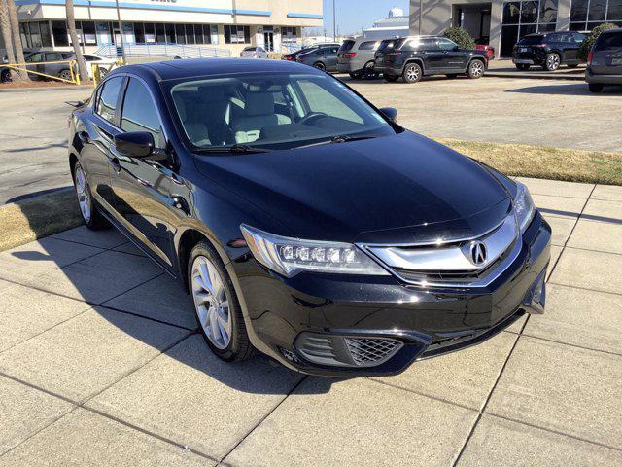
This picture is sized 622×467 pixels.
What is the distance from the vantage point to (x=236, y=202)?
3164 millimetres

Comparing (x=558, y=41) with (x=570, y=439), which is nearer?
(x=570, y=439)

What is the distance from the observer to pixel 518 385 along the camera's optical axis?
3.25 m

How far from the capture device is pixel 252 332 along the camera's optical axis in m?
3.10

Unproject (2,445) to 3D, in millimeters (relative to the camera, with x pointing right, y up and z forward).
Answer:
(-1504, -1030, 2953)

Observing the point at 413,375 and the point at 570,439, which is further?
the point at 413,375

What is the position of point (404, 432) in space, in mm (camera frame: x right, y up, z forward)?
(451, -955, 2912)

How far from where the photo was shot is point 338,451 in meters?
2.80

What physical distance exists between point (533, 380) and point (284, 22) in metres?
68.2

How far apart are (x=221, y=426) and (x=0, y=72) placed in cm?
3510

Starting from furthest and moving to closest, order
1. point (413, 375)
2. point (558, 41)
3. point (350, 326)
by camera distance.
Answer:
point (558, 41) > point (413, 375) > point (350, 326)

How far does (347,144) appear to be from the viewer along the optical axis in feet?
12.8

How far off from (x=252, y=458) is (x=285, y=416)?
33 cm

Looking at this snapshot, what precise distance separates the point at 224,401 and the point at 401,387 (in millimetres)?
950

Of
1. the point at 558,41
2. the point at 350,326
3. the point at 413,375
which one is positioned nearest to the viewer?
the point at 350,326

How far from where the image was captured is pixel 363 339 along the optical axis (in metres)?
2.82

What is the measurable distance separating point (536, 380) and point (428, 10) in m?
38.4

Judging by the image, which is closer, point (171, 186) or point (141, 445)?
point (141, 445)

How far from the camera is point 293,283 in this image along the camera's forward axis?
2.82 meters

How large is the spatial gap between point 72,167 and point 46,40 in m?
47.5

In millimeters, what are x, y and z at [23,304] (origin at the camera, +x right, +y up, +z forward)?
(-2133, -523, 4500)

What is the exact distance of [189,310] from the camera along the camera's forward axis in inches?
167

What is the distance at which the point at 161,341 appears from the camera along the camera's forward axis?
385 centimetres
